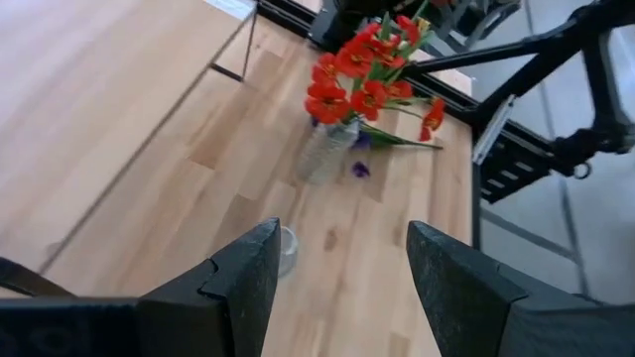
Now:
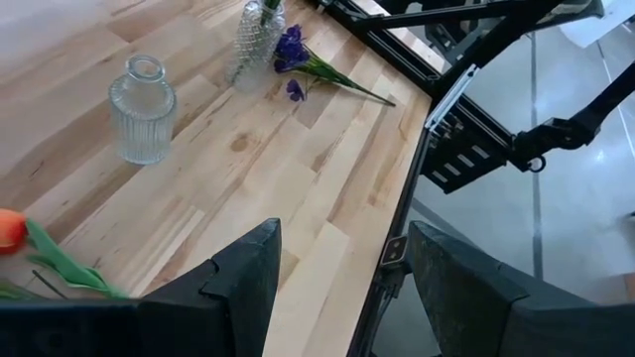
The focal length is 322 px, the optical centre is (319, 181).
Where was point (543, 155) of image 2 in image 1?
[587, 161]
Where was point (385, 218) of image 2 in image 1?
hidden
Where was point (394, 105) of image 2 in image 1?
[442, 148]
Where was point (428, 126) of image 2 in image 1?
[475, 160]
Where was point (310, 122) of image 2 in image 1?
[379, 195]
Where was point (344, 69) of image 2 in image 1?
[390, 126]
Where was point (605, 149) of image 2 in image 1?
hidden
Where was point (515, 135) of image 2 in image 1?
[553, 141]
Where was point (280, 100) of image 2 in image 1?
[349, 181]
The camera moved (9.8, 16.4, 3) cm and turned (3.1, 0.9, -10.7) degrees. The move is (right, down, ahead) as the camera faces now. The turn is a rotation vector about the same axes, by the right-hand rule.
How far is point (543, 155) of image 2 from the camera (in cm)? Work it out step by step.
Same point in image 1: (587, 161)
Lens distortion: small
Corrected for the turn = (587, 161) rotated by (-3.1, -0.9, 10.7) degrees = (577, 228)
Parallax in y = 228 - 155 = 73 px
Pixels from centre = 228 - 181 = 47 px
Depth = (focal length * move down - pixels from centre * move ahead) / parallax = (322 * 16.4 - 47 * 3) / 73 = (5280.8 - 141) / 73 = 5139.8 / 73 = 70.4 cm
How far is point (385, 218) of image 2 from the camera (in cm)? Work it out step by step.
Same point in image 1: hidden, so can't triangulate
Estimated depth ~ 49.4 cm
